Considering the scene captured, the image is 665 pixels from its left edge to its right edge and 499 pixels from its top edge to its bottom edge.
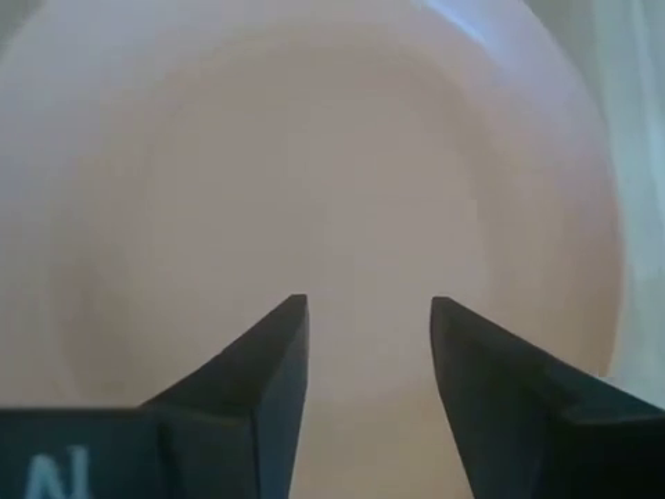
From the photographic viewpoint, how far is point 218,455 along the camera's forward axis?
0.04 metres

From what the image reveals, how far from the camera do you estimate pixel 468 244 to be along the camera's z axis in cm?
21.8

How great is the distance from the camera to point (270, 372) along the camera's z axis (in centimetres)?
6.8

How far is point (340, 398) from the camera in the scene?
0.19m

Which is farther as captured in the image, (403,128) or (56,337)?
(403,128)

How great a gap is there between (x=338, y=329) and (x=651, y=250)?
0.674ft

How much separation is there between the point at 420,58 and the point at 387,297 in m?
0.11

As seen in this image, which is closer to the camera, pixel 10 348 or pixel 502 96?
pixel 10 348

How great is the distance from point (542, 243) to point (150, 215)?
0.18m

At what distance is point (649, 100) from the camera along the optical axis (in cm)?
27.3

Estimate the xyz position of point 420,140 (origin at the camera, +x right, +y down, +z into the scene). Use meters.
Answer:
(0.041, -0.051, 0.212)

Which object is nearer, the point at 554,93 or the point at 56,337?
the point at 56,337

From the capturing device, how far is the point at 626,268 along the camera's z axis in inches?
10.17

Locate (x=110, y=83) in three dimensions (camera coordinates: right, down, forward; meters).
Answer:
(-0.078, -0.058, 0.157)

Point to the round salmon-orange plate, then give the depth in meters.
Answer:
(305, 167), 0.191 meters

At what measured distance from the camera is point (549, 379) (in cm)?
6.7

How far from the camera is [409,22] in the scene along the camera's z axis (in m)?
0.21

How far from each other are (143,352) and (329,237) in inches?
3.34
